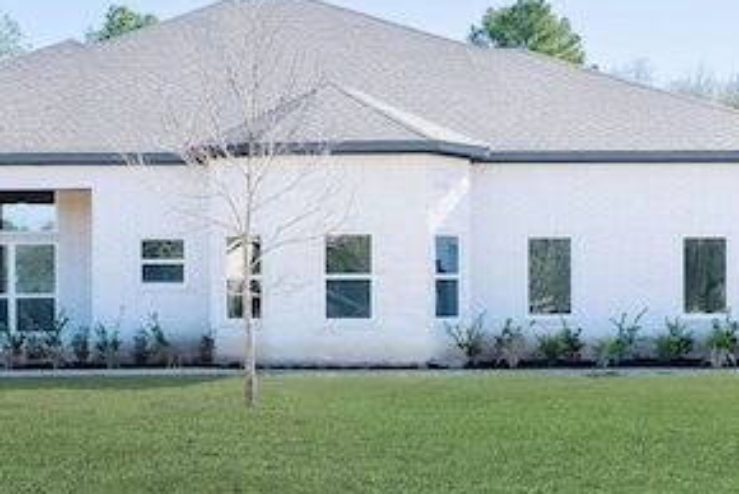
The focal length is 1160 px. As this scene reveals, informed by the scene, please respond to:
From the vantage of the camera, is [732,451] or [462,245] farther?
[462,245]

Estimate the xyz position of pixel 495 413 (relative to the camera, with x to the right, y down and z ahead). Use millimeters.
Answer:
(1356, 1823, 12718)

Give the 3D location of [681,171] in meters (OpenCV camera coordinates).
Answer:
(5.40, -1.29, 21.03)

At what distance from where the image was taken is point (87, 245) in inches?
793

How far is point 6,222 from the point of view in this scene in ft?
65.1

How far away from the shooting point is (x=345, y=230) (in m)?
18.6

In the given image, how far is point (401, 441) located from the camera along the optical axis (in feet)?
34.7

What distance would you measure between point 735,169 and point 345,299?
752cm

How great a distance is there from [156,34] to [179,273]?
24.1 feet

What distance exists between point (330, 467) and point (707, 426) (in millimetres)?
4609

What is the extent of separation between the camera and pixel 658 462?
9706mm

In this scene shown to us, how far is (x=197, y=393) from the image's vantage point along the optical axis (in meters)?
14.5

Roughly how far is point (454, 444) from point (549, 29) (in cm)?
3238

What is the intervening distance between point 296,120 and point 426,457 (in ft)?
33.0

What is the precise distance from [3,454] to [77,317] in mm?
10547

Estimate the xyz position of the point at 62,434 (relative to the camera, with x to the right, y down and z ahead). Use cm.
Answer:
(-293, 179, 1073)

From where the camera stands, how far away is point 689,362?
20299 mm

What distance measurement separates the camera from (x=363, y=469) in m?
9.12

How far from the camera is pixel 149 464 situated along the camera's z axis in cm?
911
